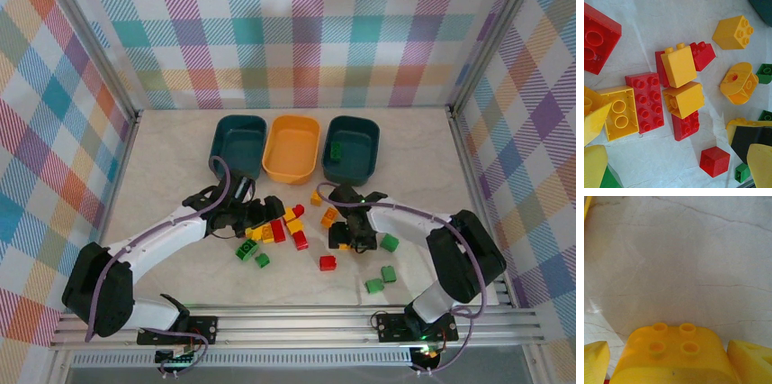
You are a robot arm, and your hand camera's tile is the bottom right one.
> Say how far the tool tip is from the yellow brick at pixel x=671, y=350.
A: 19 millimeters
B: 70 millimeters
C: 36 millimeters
A
